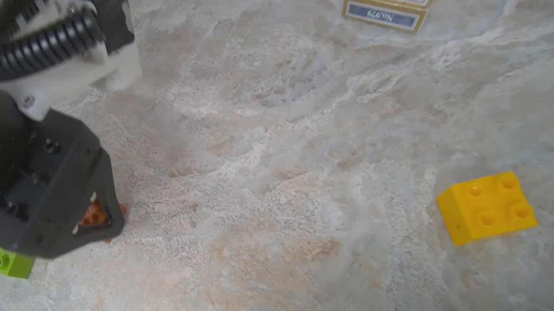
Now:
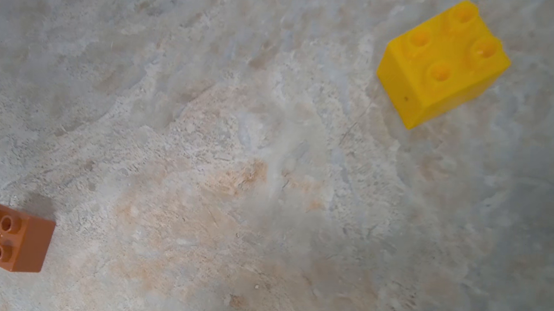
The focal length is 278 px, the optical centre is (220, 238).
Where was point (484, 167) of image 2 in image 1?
[508, 288]
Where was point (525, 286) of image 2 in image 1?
out of view
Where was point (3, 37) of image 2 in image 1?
[136, 87]
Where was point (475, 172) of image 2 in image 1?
[501, 290]
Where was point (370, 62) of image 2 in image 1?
[431, 188]
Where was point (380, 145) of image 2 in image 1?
[432, 252]
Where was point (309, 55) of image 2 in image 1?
[385, 170]
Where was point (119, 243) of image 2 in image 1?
[209, 274]
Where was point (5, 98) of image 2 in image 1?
[130, 135]
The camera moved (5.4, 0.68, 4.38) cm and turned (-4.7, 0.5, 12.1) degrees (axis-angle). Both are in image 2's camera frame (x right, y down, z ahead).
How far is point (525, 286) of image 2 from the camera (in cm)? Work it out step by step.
Match in image 1: out of view, so can't triangulate
Estimated depth ≈ 11.2 cm
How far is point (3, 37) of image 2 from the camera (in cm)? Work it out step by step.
Match in image 1: (136, 87)
Lens distortion: small, but non-square pixels can throw off triangulation
Estimated depth ≈ 21.4 cm
